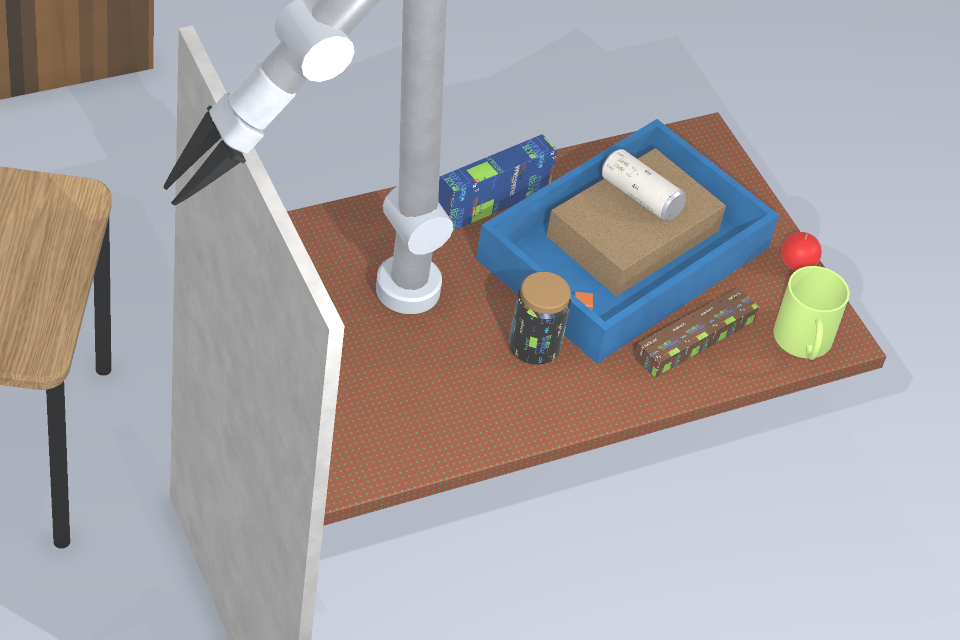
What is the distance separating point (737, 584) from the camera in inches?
151.79

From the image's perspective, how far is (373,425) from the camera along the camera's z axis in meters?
3.138

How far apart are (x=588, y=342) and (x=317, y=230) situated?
452 millimetres

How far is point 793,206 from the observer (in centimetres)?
448.2

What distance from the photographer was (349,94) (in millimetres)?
4547

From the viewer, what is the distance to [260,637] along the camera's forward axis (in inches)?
135.84

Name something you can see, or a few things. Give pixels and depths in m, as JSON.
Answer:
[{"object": "jar", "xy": [540, 318], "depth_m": 3.164}, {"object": "can", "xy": [644, 185], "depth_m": 3.368}]

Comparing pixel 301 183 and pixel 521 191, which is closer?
pixel 521 191

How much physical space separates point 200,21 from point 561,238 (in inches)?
59.88

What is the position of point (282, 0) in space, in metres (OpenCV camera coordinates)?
(-0.416, -0.673, 4.712)

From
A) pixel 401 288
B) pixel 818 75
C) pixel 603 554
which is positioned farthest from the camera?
pixel 818 75

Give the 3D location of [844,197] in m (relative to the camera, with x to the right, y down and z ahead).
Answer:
(0.736, -0.247, 4.516)

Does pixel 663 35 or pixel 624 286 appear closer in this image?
pixel 624 286

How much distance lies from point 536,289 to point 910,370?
4.243ft

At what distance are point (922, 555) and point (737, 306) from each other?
85.8cm

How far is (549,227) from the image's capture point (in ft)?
11.142

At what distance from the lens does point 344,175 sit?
4.394 m

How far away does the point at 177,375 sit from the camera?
3.555m
